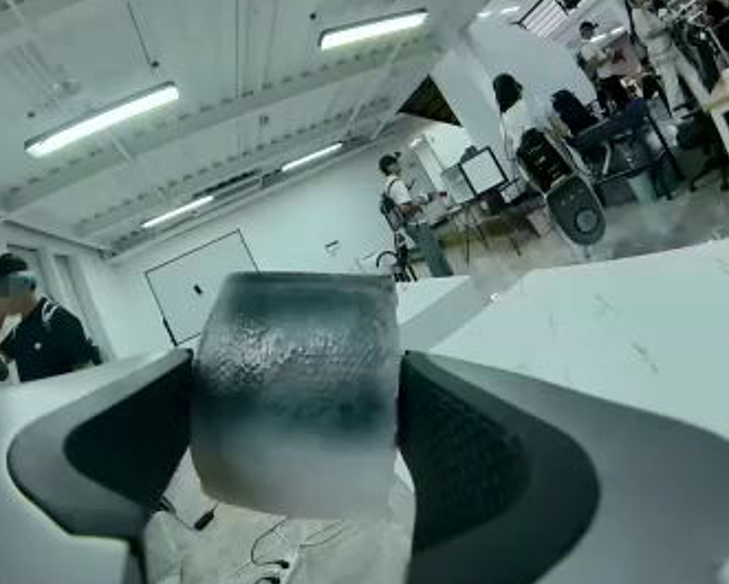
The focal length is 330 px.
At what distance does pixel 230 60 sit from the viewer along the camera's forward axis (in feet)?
7.252

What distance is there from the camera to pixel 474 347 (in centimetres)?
83.5

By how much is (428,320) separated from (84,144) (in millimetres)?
3216

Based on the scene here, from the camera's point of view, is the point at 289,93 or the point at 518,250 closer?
the point at 289,93

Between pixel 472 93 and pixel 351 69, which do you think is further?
pixel 472 93

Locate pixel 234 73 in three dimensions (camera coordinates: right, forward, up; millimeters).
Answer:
(-1161, 2441, 1963)

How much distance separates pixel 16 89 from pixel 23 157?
93.5 cm

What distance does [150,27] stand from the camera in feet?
4.632

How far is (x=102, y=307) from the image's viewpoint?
14.158 feet

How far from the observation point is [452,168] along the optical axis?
150.05 inches

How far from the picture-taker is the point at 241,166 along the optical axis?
4384 millimetres

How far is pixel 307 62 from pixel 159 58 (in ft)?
5.417

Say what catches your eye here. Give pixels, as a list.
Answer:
- table (637, 322)

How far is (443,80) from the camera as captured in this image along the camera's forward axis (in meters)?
4.282

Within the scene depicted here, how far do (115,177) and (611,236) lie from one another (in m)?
5.234

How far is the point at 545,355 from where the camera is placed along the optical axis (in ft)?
2.138

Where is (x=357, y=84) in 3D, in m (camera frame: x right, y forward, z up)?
(-0.009, 4.053, 2.844)
